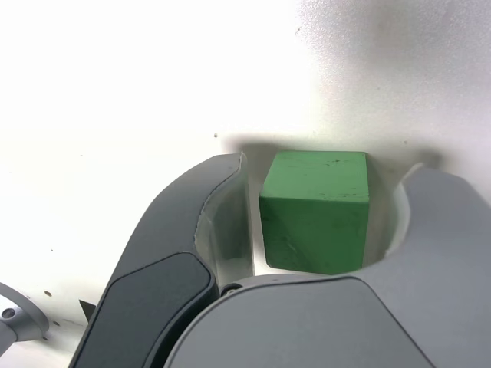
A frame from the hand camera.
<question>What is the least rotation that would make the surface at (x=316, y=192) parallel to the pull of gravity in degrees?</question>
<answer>about 1 degree</answer>
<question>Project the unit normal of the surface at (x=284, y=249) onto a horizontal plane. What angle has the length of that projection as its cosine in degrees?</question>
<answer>about 86 degrees</answer>
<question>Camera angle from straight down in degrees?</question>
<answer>about 37 degrees</answer>
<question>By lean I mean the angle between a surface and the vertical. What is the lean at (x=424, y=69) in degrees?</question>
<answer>about 90 degrees</answer>
